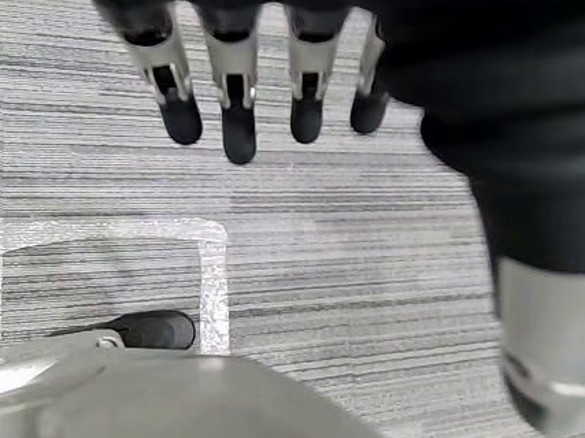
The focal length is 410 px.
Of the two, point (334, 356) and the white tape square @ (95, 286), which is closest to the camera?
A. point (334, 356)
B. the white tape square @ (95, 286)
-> B.
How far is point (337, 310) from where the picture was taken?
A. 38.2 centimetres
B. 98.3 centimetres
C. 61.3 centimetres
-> C.
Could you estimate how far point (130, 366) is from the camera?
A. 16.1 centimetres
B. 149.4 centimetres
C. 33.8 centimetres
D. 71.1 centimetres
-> A.
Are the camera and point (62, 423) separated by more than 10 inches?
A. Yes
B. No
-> B.
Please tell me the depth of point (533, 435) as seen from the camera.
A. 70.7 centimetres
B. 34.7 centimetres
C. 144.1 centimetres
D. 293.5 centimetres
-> A.
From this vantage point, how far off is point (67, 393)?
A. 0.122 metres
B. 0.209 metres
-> A.
